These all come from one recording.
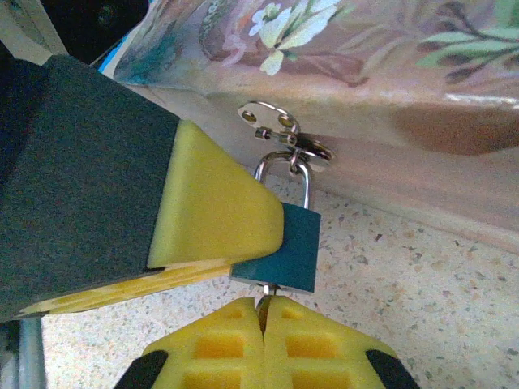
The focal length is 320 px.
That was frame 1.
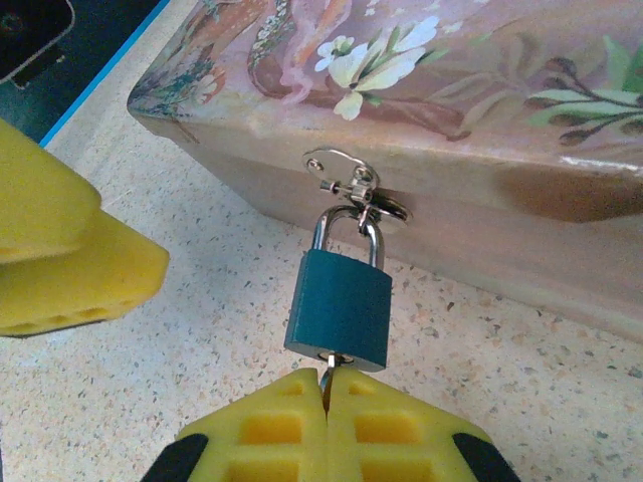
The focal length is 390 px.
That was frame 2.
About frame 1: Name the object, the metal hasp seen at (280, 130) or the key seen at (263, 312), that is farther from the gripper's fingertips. The metal hasp.
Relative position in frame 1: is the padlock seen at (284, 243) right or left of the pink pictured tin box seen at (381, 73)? Left.
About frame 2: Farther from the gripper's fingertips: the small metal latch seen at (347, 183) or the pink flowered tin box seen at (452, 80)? The pink flowered tin box.
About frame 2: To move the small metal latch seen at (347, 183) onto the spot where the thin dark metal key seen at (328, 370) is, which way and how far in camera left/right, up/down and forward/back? Left by 5 millimetres, down by 45 millimetres, back by 13 millimetres.
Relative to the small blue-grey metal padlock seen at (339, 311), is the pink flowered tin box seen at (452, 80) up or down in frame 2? Up.
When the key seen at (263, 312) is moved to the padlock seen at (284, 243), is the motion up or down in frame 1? Up.
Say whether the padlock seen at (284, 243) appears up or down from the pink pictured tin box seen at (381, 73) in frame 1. Down.
